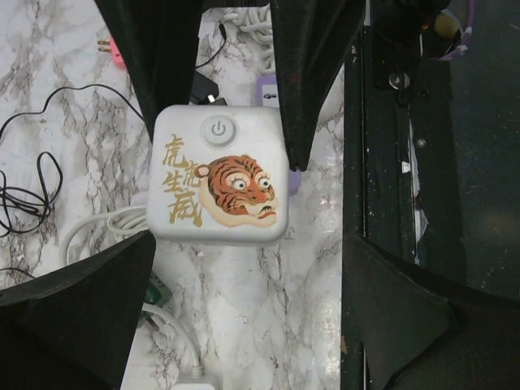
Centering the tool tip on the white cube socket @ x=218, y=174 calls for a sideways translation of one centimetre to the left.
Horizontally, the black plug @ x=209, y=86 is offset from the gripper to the left.
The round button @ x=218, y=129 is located five centimetres from the end effector's fingertips.
